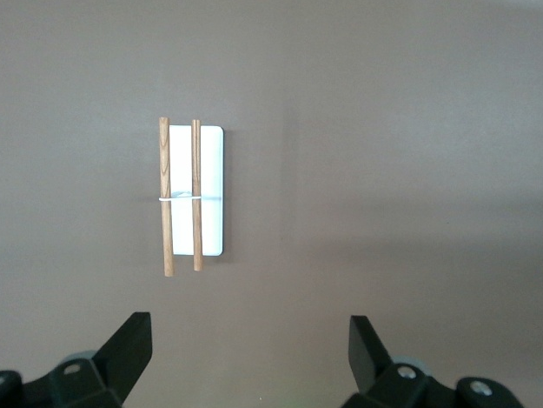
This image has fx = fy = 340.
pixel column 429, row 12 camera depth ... 23.2 inches
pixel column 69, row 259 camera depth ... 25.7 inches
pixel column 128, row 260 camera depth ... 25.7 inches
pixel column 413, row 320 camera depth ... 25.7 inches
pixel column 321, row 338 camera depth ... 26.1 inches
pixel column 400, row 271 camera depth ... 25.3 inches
